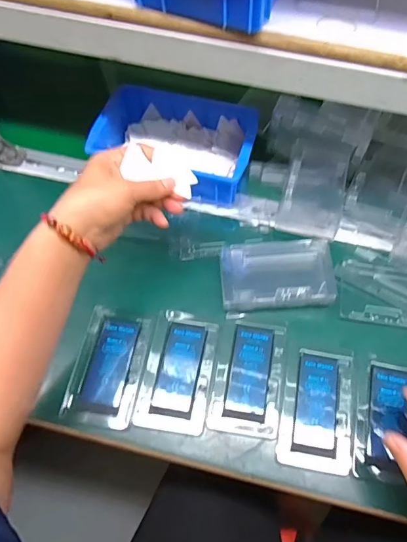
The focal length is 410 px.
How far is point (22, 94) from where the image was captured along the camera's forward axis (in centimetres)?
87.1

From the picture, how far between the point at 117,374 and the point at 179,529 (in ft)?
0.780

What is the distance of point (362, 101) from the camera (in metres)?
0.392

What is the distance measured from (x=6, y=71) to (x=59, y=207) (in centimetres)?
63.5

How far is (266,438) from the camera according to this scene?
0.417 metres

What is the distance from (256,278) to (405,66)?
0.260 m

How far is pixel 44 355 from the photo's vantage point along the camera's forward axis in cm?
37.5

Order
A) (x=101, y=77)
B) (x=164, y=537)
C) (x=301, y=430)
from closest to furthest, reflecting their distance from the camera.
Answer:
(x=301, y=430), (x=164, y=537), (x=101, y=77)

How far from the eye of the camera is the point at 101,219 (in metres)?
0.369

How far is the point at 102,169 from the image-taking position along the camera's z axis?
380 millimetres

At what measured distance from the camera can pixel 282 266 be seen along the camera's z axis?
19.26 inches

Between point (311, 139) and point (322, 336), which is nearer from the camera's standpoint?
point (322, 336)

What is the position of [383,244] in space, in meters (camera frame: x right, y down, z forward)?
(0.235, -0.034, 0.520)

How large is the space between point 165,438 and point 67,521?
97.1 centimetres

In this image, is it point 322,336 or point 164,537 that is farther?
point 164,537

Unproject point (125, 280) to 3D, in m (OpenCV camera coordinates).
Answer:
(-0.095, 0.012, 0.520)

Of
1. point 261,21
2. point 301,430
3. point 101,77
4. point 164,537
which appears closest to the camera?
point 261,21

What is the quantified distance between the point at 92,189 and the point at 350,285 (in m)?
0.316

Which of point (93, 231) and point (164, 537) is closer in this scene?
point (93, 231)

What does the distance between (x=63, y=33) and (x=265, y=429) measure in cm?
45.1

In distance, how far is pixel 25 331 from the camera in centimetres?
35.2

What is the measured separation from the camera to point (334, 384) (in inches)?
17.17

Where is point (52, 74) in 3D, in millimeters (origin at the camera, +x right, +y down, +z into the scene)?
(-306, -403, 874)
